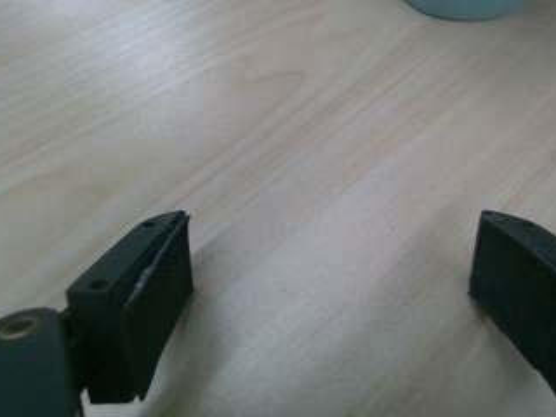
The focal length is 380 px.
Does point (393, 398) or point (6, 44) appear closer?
point (393, 398)

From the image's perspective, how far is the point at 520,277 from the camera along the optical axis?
0.069 metres

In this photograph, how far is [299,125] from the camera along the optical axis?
13.4 cm

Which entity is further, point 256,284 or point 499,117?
point 499,117

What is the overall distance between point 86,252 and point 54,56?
0.092m

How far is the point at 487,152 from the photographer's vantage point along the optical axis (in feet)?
0.413

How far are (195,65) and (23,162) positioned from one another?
0.231 feet

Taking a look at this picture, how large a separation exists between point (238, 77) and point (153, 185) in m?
0.055

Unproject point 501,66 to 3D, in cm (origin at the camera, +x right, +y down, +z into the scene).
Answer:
(8.9, -5.6, 14.5)

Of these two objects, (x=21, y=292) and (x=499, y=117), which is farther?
(x=499, y=117)

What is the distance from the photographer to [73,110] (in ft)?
0.458

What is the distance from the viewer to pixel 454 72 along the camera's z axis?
14.4 centimetres

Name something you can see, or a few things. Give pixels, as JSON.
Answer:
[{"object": "teal cup", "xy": [466, 6]}]

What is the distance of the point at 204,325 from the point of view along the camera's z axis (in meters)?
0.101

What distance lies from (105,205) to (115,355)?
0.228 feet

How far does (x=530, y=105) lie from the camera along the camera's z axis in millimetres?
135

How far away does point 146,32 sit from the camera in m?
0.160

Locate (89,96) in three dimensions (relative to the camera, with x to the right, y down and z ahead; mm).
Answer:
(-71, -42, 143)
